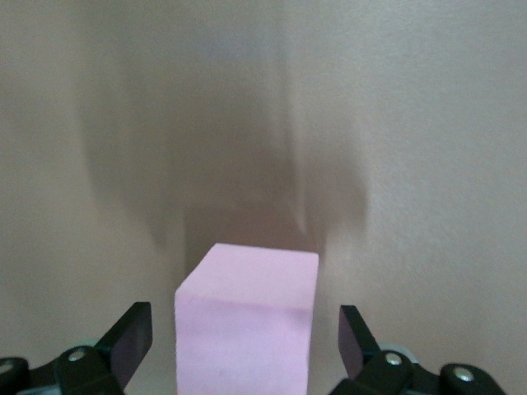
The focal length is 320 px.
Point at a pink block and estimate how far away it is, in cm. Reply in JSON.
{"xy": [244, 304], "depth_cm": 13.0}
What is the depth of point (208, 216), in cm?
18.9
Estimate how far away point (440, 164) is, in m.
0.16
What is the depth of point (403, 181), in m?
0.17
